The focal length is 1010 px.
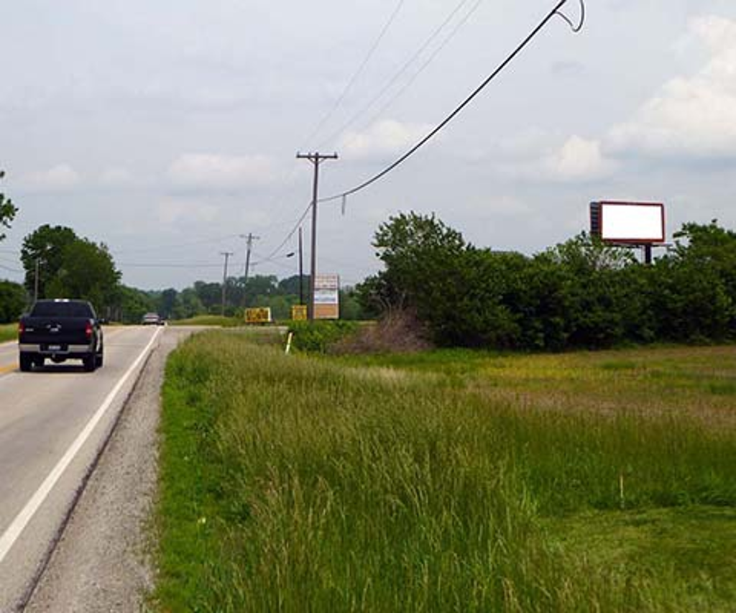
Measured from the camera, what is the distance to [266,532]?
6.84 metres

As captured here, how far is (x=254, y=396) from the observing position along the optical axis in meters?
14.9

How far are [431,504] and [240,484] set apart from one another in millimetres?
2670

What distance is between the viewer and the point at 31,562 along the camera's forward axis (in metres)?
8.07

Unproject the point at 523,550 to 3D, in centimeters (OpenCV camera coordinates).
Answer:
(99, 155, 645)

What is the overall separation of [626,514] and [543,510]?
0.77m

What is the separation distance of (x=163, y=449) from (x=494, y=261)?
3543cm

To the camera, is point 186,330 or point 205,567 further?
point 186,330

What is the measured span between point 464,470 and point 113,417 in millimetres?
11457

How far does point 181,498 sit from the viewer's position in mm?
10531

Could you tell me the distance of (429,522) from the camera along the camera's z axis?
7469mm

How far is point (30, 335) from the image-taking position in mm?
30141

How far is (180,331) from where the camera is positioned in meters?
74.2

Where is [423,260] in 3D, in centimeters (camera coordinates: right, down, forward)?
(272, -225, 4938)

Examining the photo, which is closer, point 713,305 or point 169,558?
point 169,558

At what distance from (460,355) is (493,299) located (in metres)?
3.66

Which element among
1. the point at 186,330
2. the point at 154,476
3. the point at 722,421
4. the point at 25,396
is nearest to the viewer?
the point at 154,476

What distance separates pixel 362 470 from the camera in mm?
8977

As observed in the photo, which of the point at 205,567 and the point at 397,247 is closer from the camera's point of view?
the point at 205,567

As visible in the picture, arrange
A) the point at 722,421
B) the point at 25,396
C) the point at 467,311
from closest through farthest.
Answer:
the point at 722,421 → the point at 25,396 → the point at 467,311

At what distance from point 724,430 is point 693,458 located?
7.60 ft

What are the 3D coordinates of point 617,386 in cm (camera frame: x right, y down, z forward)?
(653, 209, 2652)

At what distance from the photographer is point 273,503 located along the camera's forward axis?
7.40m
